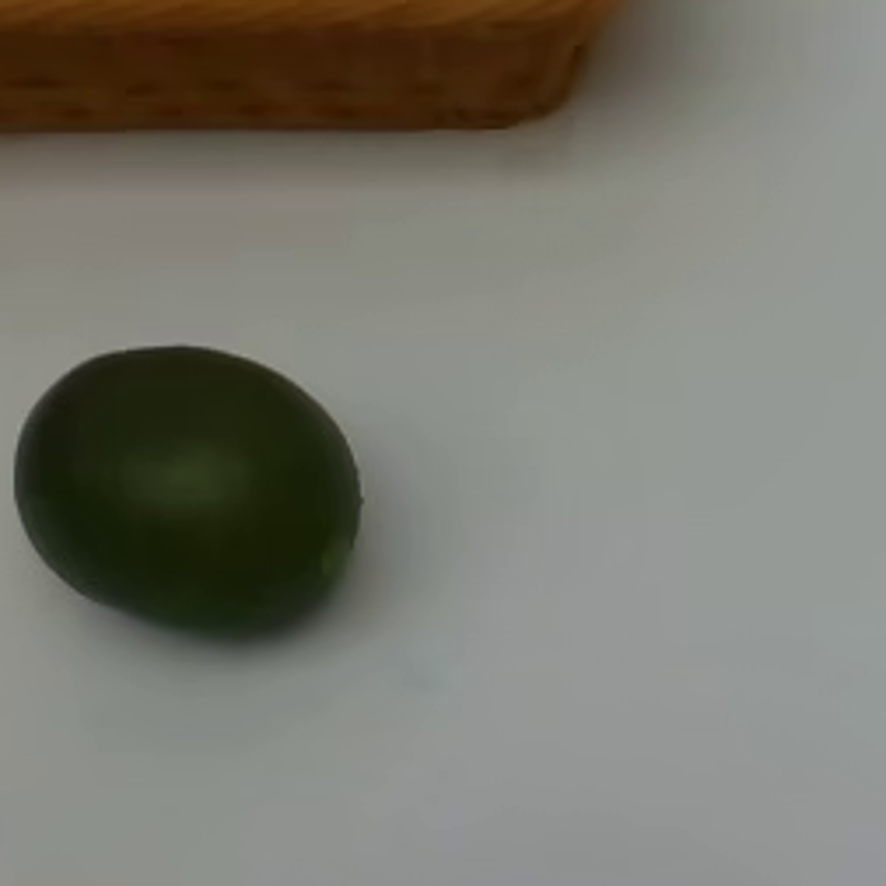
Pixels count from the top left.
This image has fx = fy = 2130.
check: width of the green fruit located at (183,481) < 1.7 inches? No.
Compute the depth of the green fruit located at (183,481) in camera coordinates. Give it in inches. 16.8 inches.
